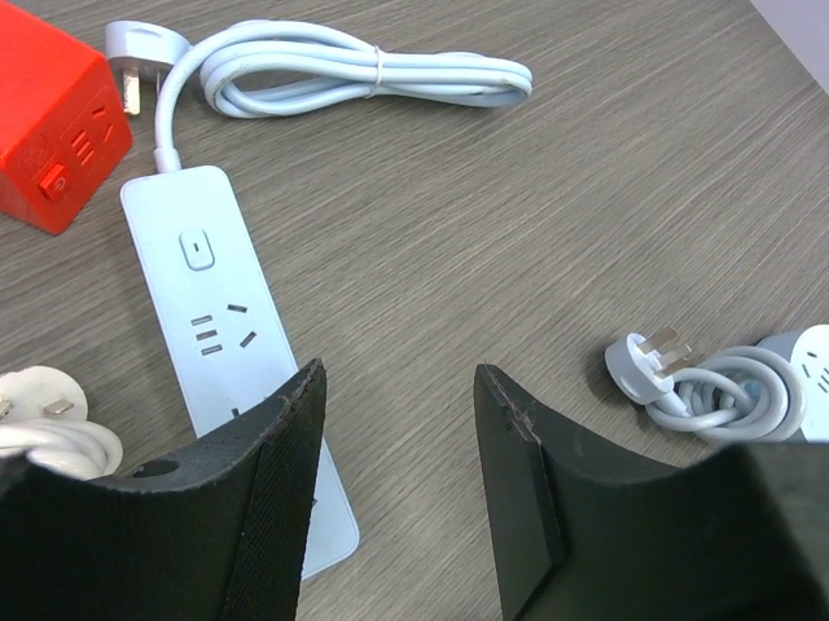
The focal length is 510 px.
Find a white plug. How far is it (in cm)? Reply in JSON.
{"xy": [44, 408], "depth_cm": 17.7}
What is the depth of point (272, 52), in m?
0.235
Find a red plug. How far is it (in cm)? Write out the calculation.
Position in the image: (65, 128)
Edges: (66, 34), (66, 228)
Apparent size = 228 - 34 = 194 px
True size ~ 7.7 cm
Depth = focal length * true size / apparent size = 510 * 7.7 / 194 = 20.2 cm
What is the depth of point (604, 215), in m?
0.320
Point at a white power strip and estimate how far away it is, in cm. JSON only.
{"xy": [226, 339], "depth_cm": 20.1}
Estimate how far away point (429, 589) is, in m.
0.223
